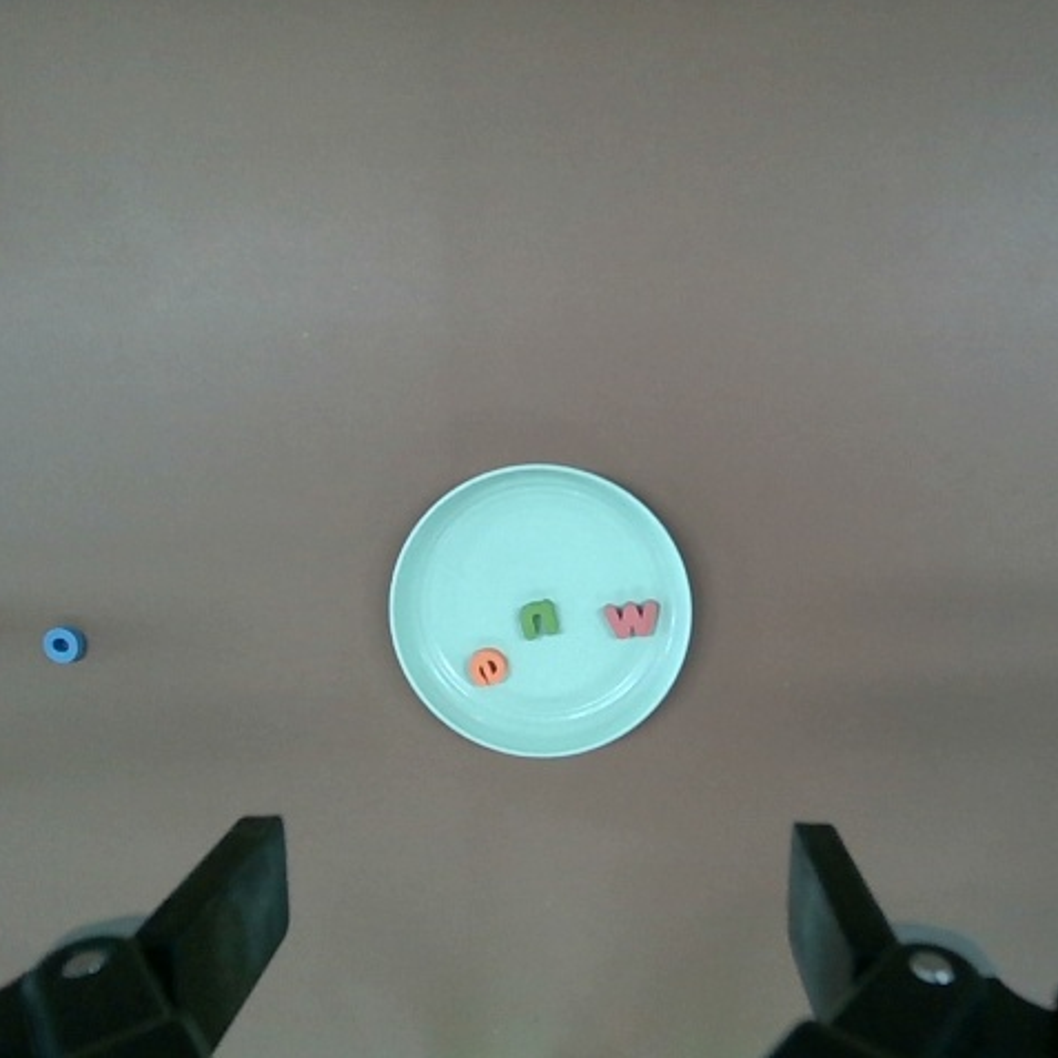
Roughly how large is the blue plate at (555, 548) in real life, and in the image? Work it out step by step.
Actual size ~ 19.7 cm
Edges: (391, 609), (690, 609)
Size in pixels = 690 - 391 = 299 px
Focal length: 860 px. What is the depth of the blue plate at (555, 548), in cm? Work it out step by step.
Depth = focal length * actual size / size in pixels = 860 * 19.7 / 299 = 56.7 cm
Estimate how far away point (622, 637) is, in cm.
58.3
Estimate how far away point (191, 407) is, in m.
0.570
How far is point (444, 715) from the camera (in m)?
0.580
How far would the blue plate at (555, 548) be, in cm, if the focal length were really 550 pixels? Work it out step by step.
Depth = focal length * actual size / size in pixels = 550 * 19.7 / 299 = 36.2 cm
